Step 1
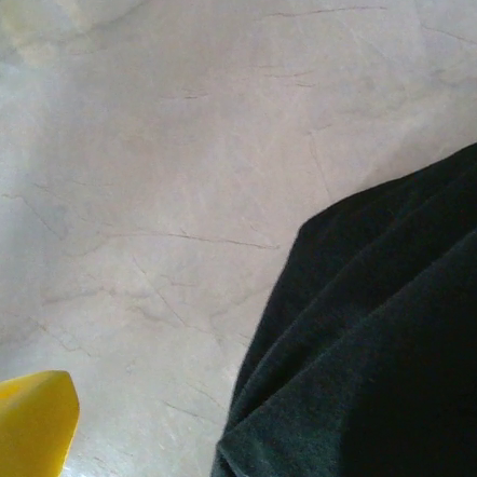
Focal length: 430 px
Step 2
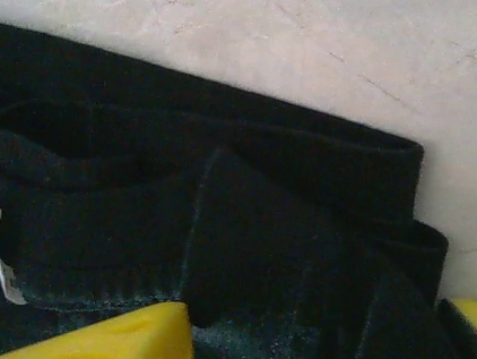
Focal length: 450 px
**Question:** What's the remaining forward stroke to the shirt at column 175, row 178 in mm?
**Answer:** 38

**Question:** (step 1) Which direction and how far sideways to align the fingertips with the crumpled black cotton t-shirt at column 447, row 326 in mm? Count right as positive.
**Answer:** +44

